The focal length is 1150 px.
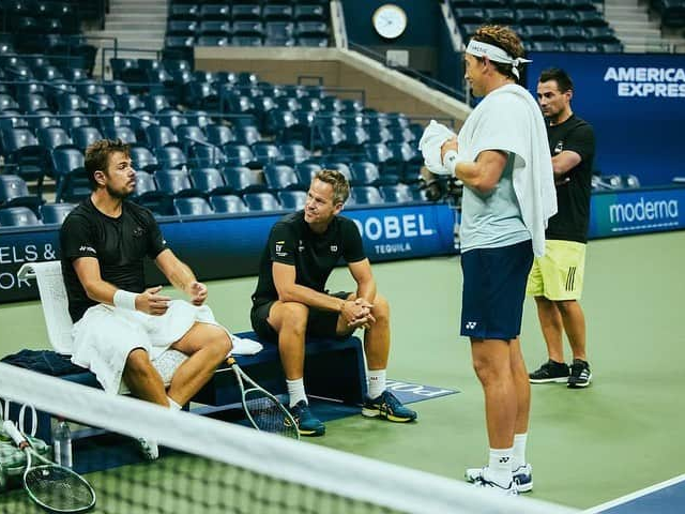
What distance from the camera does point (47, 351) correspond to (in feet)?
20.1

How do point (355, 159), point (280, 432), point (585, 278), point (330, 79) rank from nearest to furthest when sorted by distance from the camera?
1. point (280, 432)
2. point (585, 278)
3. point (355, 159)
4. point (330, 79)

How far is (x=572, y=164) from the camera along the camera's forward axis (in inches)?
282

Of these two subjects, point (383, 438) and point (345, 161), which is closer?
point (383, 438)

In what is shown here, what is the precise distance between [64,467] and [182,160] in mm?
10747

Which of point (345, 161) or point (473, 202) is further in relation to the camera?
point (345, 161)

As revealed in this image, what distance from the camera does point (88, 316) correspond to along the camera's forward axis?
5985mm

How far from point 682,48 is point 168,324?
24225mm

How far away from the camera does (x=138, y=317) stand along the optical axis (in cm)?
603

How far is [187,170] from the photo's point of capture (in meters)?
14.9

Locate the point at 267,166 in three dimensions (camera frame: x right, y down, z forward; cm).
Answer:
(-105, -126, 1607)

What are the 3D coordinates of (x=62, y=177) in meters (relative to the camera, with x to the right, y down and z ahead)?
(-3.42, -0.98, 14.10)

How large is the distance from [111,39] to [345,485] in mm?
20968

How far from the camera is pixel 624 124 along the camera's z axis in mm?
20937

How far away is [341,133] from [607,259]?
6.23m

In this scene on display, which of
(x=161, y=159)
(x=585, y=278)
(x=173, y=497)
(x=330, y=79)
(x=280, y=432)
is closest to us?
(x=173, y=497)

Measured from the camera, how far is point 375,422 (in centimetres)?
664

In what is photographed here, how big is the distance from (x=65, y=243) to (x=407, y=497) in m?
3.83

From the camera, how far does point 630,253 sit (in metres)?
15.1

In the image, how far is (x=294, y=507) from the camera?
484 centimetres

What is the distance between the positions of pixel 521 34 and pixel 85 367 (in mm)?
21261

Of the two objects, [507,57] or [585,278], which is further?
[585,278]

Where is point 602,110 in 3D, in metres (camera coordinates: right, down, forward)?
(4.68, -2.63, 20.68)
